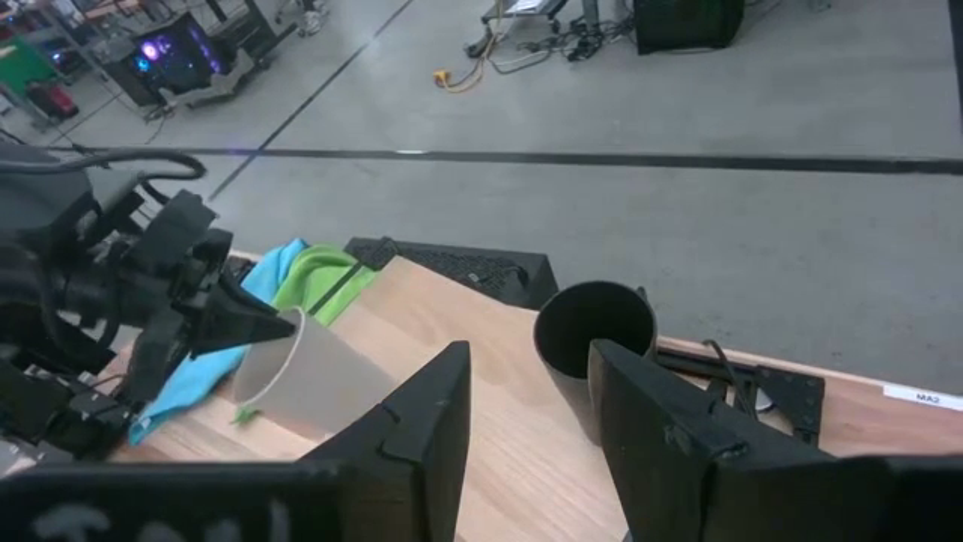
### Must the jaws be moved left so they line up with the beige tumbler at [306, 381]? (Y/N)
Y

### What forward distance along the approach axis separates the fingertips from the beige tumbler at [306, 381] (inches)?
9.1 inches

### If the end effector travels 20 inches straight along where it's pointed, does it stop short of the black cup at [596, 309]? (Y/N)
N

